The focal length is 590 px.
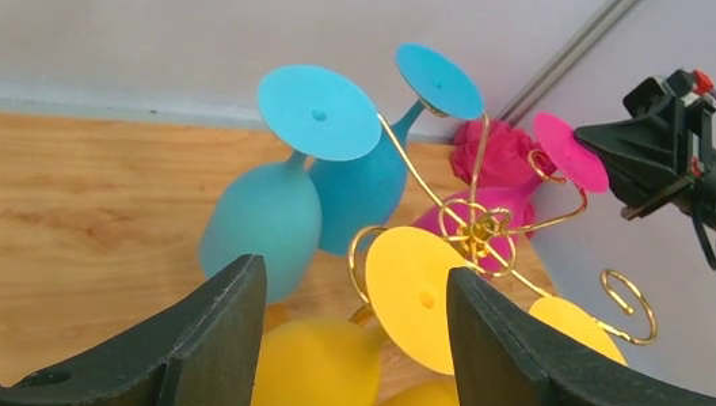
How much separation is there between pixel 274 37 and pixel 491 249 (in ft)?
1.516

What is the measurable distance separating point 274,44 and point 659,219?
61.7 cm

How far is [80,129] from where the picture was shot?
2.121ft

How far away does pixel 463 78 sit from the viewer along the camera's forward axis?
1.412ft

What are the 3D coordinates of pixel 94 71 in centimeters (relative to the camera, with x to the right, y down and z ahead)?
(-29.7, -14.8, 65.3)

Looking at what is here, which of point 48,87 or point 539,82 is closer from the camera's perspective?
point 48,87

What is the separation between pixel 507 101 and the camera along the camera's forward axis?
3.437 feet

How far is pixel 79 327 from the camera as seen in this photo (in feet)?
1.708

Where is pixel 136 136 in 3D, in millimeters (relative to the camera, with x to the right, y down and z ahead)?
(-260, -78, 682)

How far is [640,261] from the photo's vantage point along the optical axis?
89.9cm

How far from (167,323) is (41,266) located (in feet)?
1.667

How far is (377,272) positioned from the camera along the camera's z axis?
0.260 metres

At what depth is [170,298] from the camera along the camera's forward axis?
22.93 inches

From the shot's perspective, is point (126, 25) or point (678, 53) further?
point (678, 53)

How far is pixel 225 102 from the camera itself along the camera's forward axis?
30.47 inches

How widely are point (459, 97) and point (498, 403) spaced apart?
1.103ft

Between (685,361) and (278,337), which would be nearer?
(278,337)

